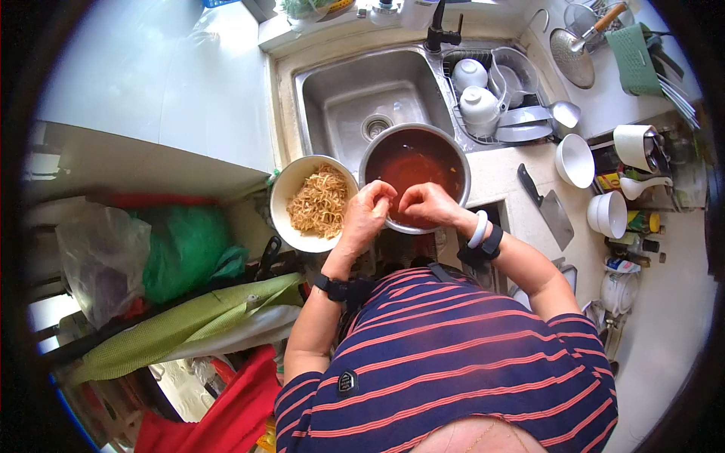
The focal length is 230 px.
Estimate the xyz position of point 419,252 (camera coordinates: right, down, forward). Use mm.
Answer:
(265, 161, 1238)

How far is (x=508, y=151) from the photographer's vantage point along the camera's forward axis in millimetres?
504

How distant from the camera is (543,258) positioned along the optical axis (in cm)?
31.4

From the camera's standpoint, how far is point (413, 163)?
0.50 metres

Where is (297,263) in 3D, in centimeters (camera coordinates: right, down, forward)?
(-21.6, 12.1, 65.3)

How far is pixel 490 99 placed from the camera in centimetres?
50.6

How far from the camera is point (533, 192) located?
48.8cm

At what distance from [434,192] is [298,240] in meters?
0.31

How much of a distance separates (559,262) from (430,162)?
46.0cm

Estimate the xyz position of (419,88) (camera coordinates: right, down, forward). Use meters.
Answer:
(0.163, -0.449, 0.671)

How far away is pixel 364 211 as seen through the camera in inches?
14.30

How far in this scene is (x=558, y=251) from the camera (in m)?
0.49

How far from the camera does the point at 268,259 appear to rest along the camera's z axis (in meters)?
0.56

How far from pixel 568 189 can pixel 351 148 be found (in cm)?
69.5

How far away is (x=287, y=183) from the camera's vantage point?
49.3 centimetres

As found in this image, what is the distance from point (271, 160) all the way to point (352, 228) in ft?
0.96
